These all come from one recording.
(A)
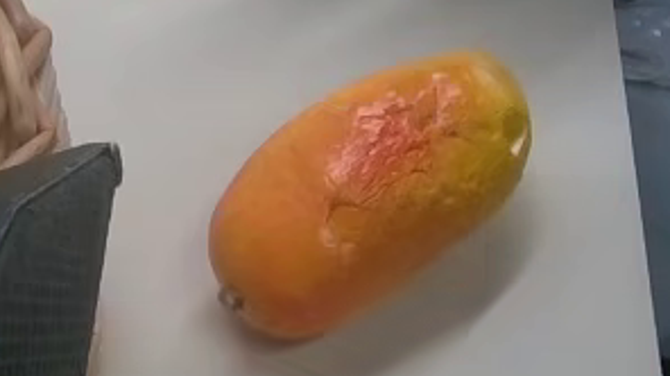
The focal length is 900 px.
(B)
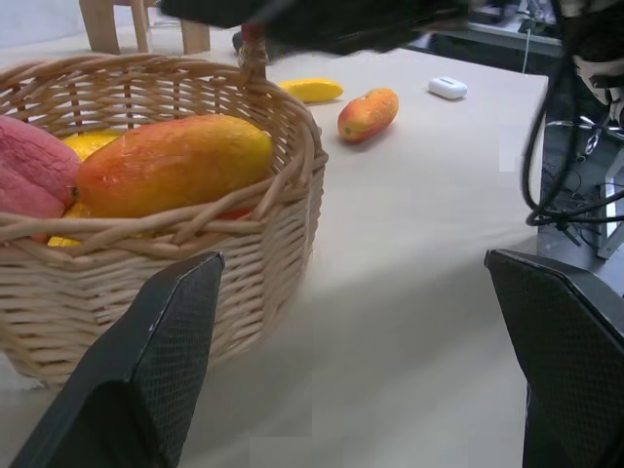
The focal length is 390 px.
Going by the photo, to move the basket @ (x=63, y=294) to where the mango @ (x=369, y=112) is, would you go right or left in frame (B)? Right.
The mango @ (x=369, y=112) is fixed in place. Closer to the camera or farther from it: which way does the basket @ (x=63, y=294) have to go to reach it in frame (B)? Farther.
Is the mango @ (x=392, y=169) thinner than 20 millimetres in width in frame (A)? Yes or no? No.
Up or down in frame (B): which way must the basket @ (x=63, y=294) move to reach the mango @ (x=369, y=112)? Up.
